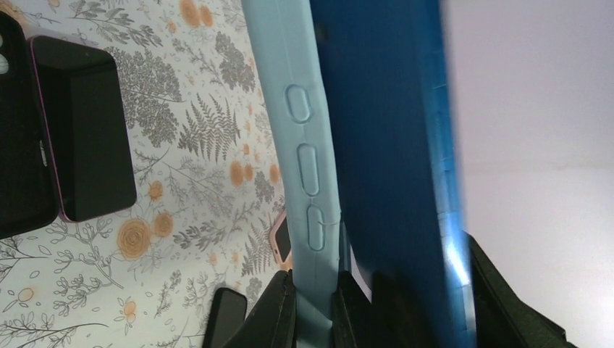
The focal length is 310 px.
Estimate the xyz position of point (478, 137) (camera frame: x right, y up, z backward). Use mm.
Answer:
(392, 82, -718)

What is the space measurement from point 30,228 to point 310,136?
0.25m

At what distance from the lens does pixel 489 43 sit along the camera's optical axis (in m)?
0.70

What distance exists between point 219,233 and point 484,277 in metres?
0.39

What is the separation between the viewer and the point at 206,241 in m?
0.42

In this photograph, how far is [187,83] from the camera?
40.8cm

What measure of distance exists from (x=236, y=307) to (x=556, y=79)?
0.78m

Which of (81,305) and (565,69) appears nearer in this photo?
(81,305)

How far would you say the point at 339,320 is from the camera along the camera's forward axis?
0.07 metres

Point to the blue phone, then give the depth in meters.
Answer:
(384, 145), 0.080 meters

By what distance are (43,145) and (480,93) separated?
2.550 feet

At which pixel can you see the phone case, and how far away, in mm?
[304,167], 72 mm

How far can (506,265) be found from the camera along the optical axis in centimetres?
71.6

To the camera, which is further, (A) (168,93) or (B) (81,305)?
(A) (168,93)

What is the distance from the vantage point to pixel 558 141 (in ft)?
2.20

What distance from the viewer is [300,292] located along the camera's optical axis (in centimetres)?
8.2

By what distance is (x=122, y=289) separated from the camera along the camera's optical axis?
292mm

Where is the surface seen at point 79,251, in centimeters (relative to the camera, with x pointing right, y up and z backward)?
(-19.0, -6.5, -25.7)

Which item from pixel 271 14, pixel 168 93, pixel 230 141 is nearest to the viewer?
pixel 271 14
